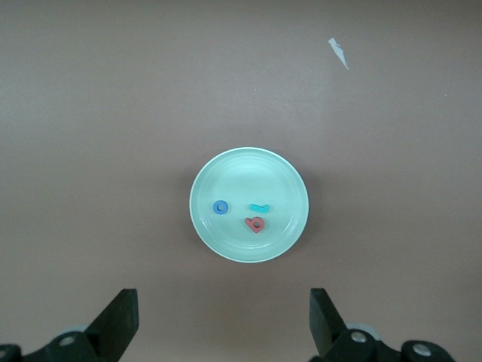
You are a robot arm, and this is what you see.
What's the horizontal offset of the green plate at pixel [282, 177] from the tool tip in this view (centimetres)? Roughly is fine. 8 cm right
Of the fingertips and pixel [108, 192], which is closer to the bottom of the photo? The fingertips
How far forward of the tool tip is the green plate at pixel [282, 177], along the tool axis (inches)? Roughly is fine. Approximately 13 in
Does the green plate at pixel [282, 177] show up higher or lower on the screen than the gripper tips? Higher
